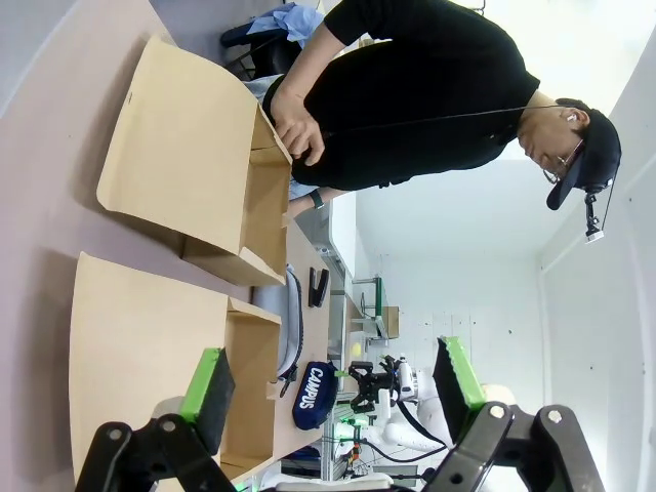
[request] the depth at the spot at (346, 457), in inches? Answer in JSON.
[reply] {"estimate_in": 87.0}
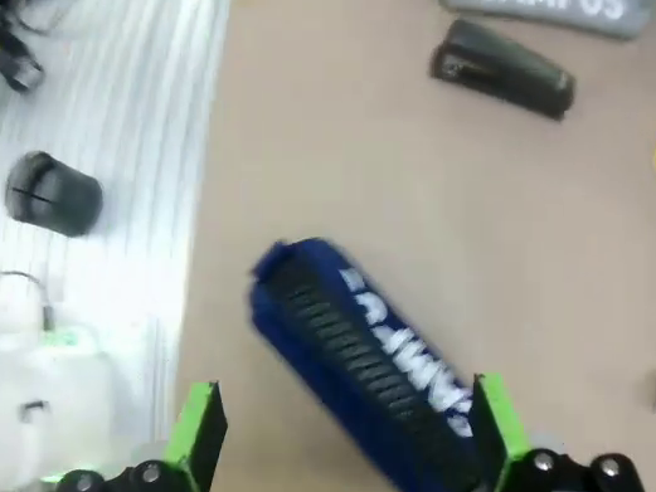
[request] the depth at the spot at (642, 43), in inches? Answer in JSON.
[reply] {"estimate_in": 13.8}
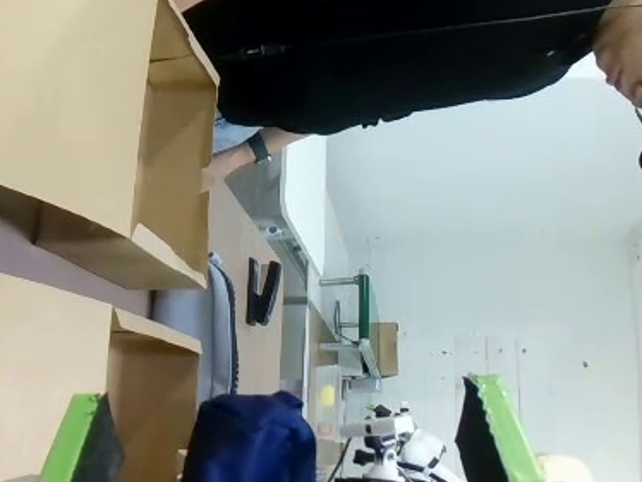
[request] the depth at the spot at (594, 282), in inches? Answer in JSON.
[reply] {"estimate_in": 141.1}
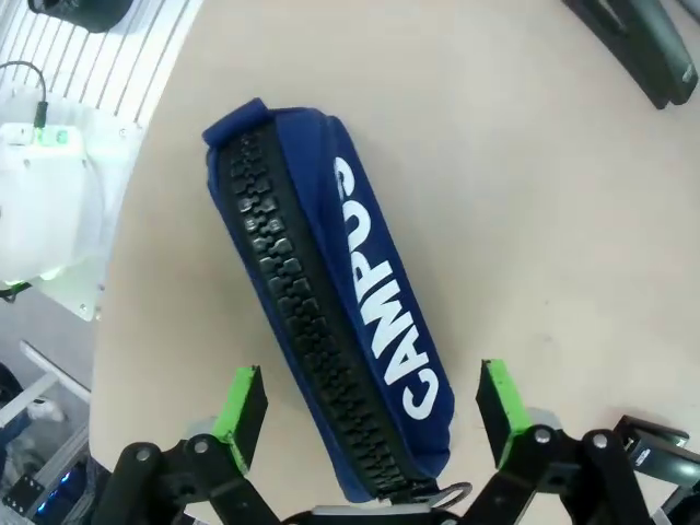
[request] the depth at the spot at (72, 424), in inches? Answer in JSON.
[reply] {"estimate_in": 51.9}
